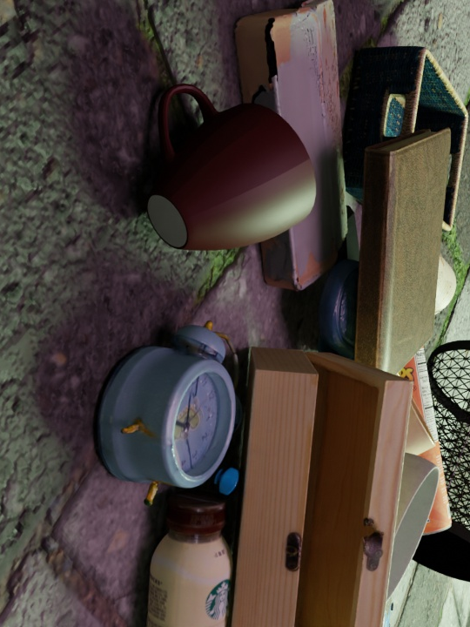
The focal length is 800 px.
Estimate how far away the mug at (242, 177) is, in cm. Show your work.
Edges: (150, 195), (316, 194)
Physical span across the view ≈ 10.5 cm
Span in the image = √((316 - 150)² + (195 - 194)²) = 166 px
Depth = focal length × physical span / span in the image = 800 × 10.5 / 166 = 50.6 cm
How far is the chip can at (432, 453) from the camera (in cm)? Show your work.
Edges: (412, 358), (438, 532)
Physical span across the view ≈ 19.5 cm
Span in the image = √((438 - 412)² + (532 - 358)²) = 176 px
Depth = focal length × physical span / span in the image = 800 × 19.5 / 176 = 88.6 cm
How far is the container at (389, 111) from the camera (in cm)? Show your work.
Edges: (356, 51), (451, 229)
Physical span across the view ≈ 21.2 cm
Span in the image = √((451 - 356)² + (229 - 51)²) = 202 px
Depth = focal length × physical span / span in the image = 800 × 21.2 / 202 = 84.0 cm
